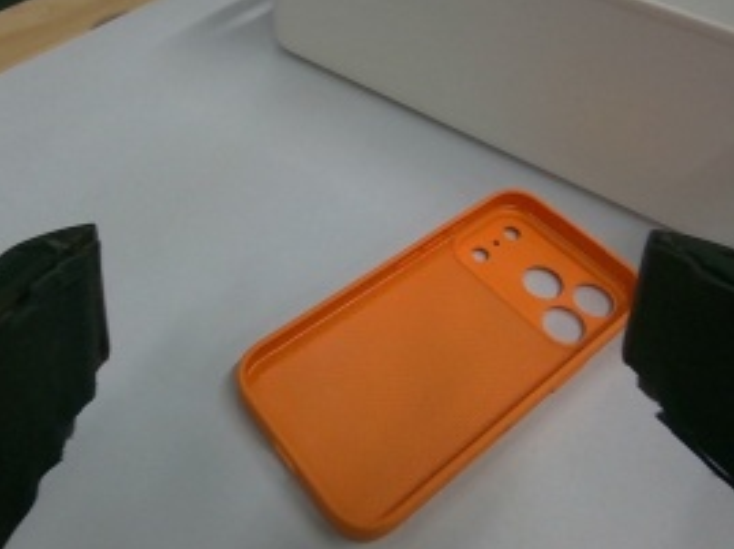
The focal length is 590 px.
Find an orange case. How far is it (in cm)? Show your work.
Position in the image: (388, 383)
Edges: (381, 265), (505, 428)
Size in pixels = sqrt((505 - 381)^2 + (428 - 265)^2) = 205 px
Physical size: about 7.6 cm
Distance = focal length * physical size / size in pixels = 590 * 7.6 / 205 = 21.9 cm
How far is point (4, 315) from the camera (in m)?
0.069
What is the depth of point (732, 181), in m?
0.232
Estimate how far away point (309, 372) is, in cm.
21.3
